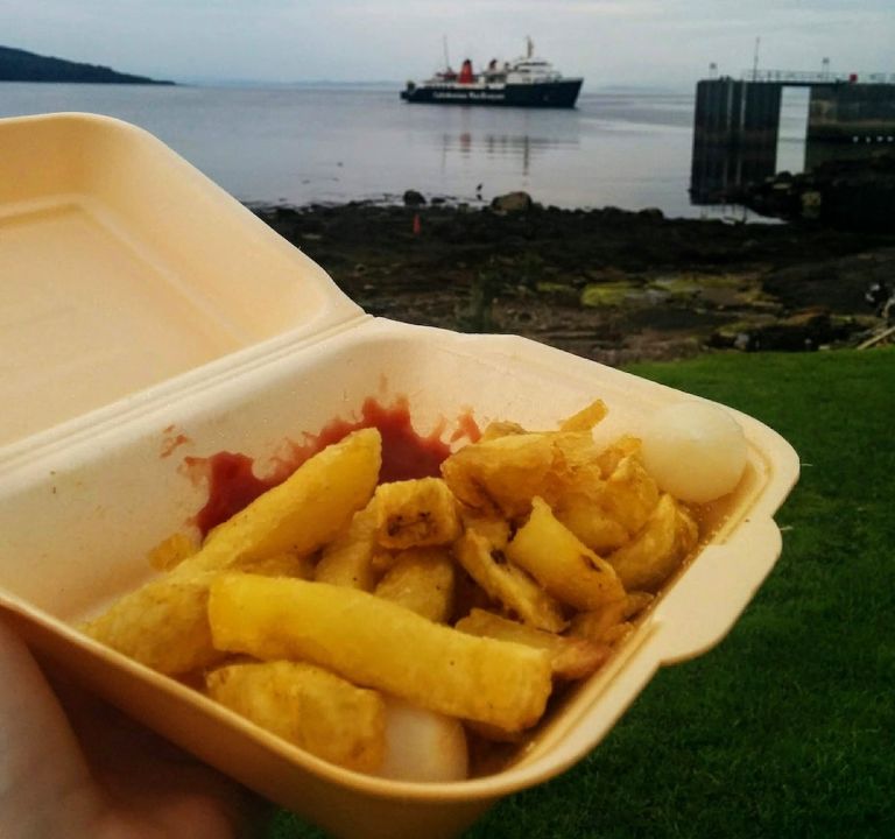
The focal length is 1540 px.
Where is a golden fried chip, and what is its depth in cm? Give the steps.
Position in the image: (381, 648)
Edge pixels: (211, 597), (547, 697)
Size in pixels = √((547 - 211)² + (697 - 597)²) = 351 px
Real size ≈ 7.4 cm
Distance = focal length × real size / size in pixels = 1540 × 7.4 / 351 = 32.5 cm
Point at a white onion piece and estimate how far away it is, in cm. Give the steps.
Position in the image: (695, 451)
Edge pixels: (648, 421), (739, 481)
Size in pixels = √((739 - 648)² + (481 - 421)²) = 109 px
Real size ≈ 2.8 cm
Distance = focal length × real size / size in pixels = 1540 × 2.8 / 109 = 39.6 cm
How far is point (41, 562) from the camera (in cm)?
40.2
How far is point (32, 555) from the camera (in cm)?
40.1
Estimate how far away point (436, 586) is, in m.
0.354
